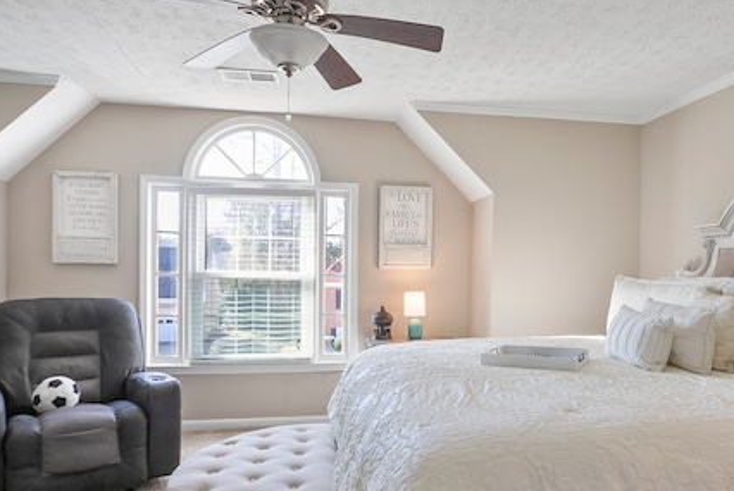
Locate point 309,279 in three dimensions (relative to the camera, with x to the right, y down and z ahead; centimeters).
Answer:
(-45, 28, 448)

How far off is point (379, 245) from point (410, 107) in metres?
1.13

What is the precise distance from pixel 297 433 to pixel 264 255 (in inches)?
85.7

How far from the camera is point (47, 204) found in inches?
168

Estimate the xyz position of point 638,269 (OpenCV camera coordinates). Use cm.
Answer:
(212, 19, 403)

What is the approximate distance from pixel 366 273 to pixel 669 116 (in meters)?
2.57

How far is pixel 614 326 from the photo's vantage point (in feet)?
7.62

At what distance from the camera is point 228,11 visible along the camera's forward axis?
2.62m

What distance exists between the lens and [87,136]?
430 cm

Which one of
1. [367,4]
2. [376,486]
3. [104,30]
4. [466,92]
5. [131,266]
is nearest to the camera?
[376,486]

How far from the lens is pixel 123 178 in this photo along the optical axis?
4.33 meters

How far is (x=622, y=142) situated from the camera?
4.08 m

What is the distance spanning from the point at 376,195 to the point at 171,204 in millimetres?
1577

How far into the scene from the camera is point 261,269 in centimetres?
446

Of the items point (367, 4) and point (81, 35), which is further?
point (81, 35)

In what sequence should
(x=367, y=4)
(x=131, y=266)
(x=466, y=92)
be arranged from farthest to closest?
1. (x=131, y=266)
2. (x=466, y=92)
3. (x=367, y=4)

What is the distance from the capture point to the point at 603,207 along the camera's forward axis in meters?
4.05

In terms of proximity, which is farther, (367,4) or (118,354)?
(118,354)

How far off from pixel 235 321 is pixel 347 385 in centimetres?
226

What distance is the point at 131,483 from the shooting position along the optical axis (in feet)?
10.1

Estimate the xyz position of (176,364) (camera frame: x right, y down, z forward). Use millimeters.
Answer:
(-1410, 899, 4306)

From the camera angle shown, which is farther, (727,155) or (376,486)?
(727,155)

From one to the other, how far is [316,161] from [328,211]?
0.41 metres
